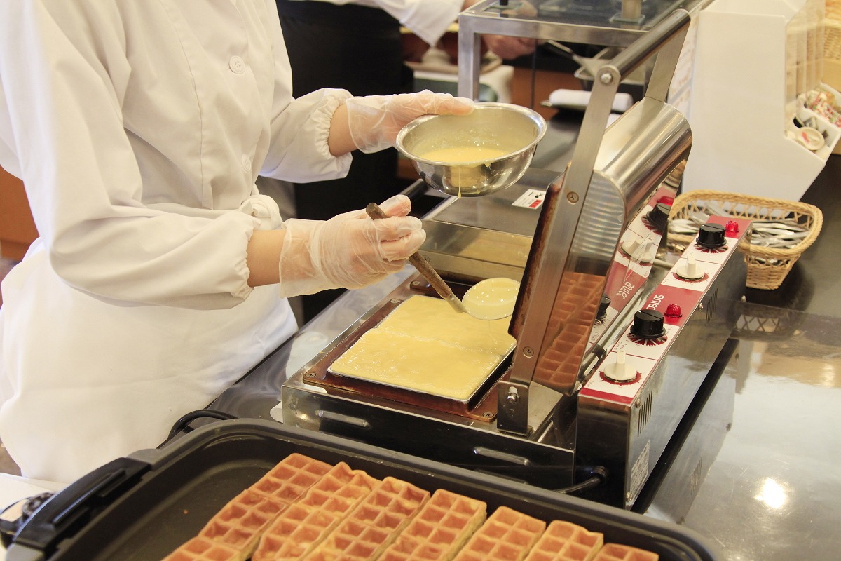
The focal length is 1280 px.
Prompt: Let me know the depth of the wicker basket at [754, 209].
Response: approx. 2.07 m

Prompt: How far from the camera would you say point [218, 267] is?
Response: approx. 1.39 m

Prompt: Give me the depth of the golden brown waffle at [242, 521].
Response: approx. 1.28 m

Prompt: Estimate the distance between the camera and the stainless steel bowl.
Response: approx. 1.63 m

Prompt: For my depth test, please say which of point [121, 412] and the waffle iron machine is the farther object.
Response: point [121, 412]

Prompt: Which one is closer up, the clear plastic glove at [347, 249] or point [733, 167]?
Response: the clear plastic glove at [347, 249]

